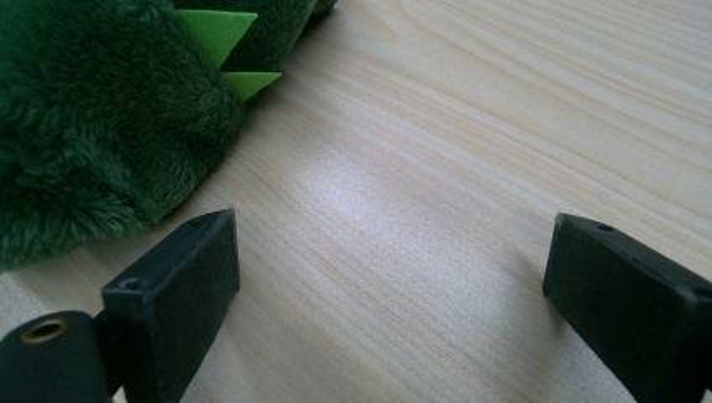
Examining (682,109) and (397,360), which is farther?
(682,109)

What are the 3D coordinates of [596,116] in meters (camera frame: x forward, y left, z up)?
(0.130, -0.086, 0.030)

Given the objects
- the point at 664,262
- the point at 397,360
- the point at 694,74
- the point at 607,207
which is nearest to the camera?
the point at 664,262

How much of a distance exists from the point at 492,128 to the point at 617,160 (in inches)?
1.63

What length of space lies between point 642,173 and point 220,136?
0.137 meters

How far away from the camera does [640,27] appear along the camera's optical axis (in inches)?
6.02

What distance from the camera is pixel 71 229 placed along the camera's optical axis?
3.47 inches

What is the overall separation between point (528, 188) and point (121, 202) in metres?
0.117

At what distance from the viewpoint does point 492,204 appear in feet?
0.370

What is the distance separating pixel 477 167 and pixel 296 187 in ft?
0.194

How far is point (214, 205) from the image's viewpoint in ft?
0.369

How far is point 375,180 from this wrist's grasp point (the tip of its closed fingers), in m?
0.014

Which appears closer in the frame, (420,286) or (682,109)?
(420,286)

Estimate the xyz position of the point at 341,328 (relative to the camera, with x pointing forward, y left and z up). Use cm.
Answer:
(9.5, 0.4, -3.3)

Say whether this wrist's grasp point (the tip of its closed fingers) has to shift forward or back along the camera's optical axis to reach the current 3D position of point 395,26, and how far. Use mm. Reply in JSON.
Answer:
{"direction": "forward", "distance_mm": 41}

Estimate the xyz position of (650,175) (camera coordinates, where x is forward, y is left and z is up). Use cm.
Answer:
(11.8, -9.6, 0.8)

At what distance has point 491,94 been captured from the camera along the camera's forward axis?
13.5 centimetres

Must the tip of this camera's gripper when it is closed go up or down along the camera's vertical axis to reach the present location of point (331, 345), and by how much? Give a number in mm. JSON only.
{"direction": "down", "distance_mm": 30}

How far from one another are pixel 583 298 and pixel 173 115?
0.107 meters

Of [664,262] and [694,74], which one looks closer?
[664,262]

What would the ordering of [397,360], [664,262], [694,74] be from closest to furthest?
[664,262] → [397,360] → [694,74]

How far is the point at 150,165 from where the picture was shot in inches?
3.88

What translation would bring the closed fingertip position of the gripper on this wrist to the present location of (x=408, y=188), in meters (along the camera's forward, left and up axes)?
(0.003, -0.008, 0.010)

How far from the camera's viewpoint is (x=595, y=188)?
0.115 m

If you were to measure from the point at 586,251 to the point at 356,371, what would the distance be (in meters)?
0.059

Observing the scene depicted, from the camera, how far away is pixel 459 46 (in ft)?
0.484

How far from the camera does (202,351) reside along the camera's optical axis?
0.071 metres
